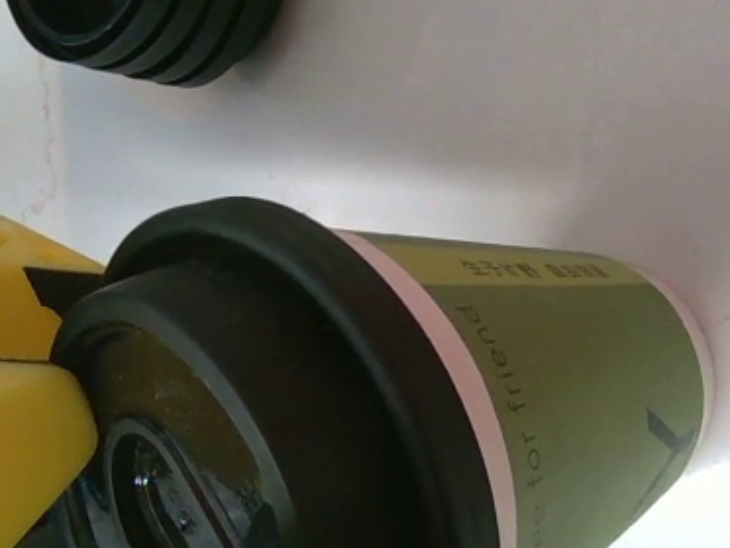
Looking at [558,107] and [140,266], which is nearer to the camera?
[140,266]

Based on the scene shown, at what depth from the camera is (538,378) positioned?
10.7 cm

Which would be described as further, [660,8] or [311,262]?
[660,8]

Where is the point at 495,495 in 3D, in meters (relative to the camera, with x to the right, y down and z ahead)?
(0.016, 0.027, 0.091)

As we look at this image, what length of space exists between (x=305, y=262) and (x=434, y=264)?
0.025 meters

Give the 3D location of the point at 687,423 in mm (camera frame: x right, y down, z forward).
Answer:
(67, 31, 153)

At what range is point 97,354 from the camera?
0.116m

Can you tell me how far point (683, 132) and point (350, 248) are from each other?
0.357 feet

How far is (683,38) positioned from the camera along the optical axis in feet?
0.565

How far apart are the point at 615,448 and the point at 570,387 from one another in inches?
0.65

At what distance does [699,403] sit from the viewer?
6.33 inches

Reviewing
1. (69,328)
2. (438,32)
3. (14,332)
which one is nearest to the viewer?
(69,328)

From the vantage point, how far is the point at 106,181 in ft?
1.271

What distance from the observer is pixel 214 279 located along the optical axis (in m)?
0.098

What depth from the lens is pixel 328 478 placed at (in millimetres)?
83

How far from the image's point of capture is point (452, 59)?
0.223 meters

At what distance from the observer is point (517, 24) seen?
206 millimetres

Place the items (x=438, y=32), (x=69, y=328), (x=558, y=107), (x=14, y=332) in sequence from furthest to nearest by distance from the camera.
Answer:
1. (x=438, y=32)
2. (x=558, y=107)
3. (x=14, y=332)
4. (x=69, y=328)

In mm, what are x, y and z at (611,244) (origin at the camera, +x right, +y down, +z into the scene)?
(62, -7, 189)

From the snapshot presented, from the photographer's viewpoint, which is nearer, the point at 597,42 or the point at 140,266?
the point at 140,266

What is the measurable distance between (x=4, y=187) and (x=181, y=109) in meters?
0.204

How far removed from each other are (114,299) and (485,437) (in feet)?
0.165

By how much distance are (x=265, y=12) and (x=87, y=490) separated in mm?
187
